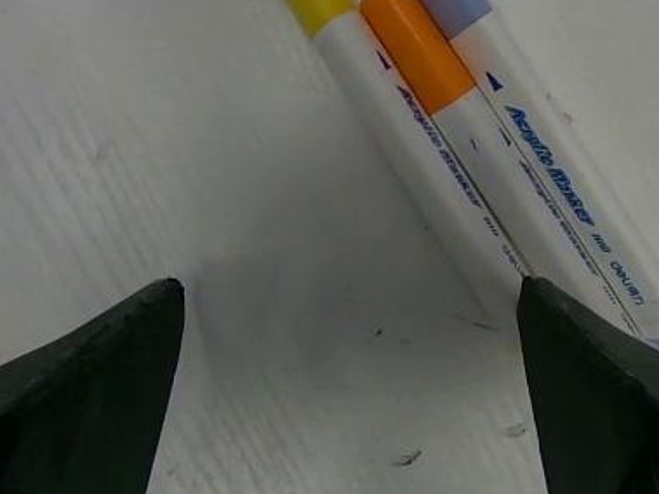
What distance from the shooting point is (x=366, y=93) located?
0.153 m

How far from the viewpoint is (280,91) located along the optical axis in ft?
0.517

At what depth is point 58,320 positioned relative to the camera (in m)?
0.170

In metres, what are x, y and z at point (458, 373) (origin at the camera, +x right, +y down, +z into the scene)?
(0.032, 0.031, 0.167)

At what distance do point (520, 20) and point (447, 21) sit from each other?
0.020 m

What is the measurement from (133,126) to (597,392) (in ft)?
0.384

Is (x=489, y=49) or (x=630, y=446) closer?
(x=630, y=446)

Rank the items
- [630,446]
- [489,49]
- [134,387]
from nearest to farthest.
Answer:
[630,446], [134,387], [489,49]

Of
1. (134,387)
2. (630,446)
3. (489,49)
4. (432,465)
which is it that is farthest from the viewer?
(432,465)

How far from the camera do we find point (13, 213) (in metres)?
0.166

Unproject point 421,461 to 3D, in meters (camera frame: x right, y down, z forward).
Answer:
(0.023, 0.053, 0.171)

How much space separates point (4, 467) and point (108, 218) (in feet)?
0.293

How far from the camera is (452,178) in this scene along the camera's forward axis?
154 millimetres

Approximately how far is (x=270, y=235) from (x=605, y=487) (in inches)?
3.70

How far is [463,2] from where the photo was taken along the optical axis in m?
0.143

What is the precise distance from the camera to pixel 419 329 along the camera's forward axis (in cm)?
16.5

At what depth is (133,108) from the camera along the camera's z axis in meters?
0.160

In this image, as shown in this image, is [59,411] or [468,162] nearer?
[59,411]

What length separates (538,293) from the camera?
133 millimetres

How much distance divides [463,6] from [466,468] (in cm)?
11.1

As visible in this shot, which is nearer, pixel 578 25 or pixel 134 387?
pixel 134 387

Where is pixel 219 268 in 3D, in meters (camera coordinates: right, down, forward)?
(-0.026, 0.005, 0.165)

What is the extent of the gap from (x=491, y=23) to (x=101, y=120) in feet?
0.303
